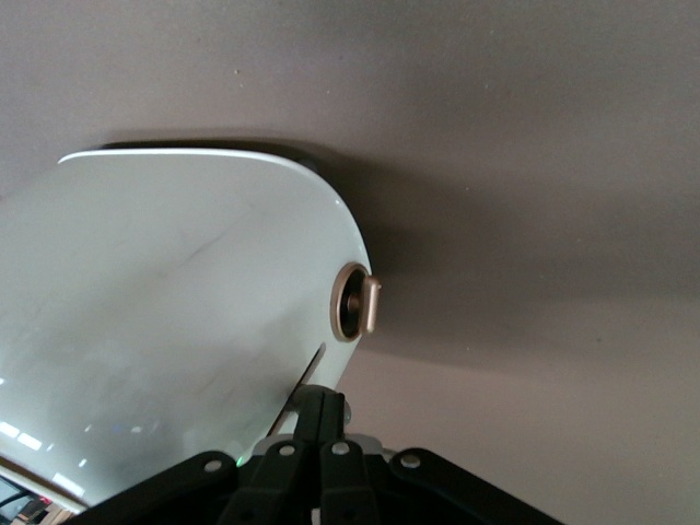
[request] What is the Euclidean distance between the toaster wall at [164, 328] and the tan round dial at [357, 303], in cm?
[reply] 9.1 cm
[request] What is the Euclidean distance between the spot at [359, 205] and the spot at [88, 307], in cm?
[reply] 13.1 cm
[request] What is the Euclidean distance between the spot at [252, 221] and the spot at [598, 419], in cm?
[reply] 23.7 cm
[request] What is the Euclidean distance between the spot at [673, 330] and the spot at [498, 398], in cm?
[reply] 11.6 cm
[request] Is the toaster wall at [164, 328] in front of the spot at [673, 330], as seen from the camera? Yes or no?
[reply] yes
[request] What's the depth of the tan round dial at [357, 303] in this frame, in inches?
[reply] 7.9 in
